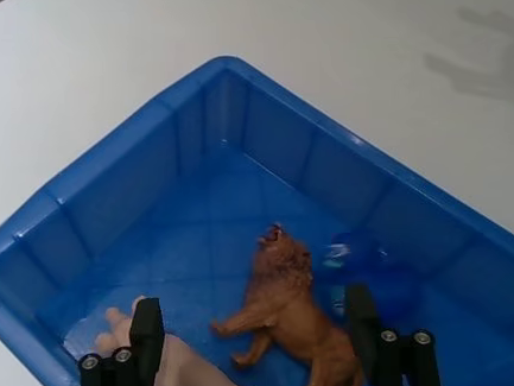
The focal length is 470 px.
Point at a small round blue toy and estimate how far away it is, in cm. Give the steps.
Location: (353, 258)
Edges: (323, 250), (402, 317)
Apparent span = sqrt((402 - 323)^2 + (317 - 250)^2) = 104 px
True span: about 5.4 cm
Depth = focal length * true span / apparent span = 470 * 5.4 / 104 = 24.4 cm
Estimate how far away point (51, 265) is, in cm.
22.6
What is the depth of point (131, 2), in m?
0.398
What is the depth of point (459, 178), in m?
0.314
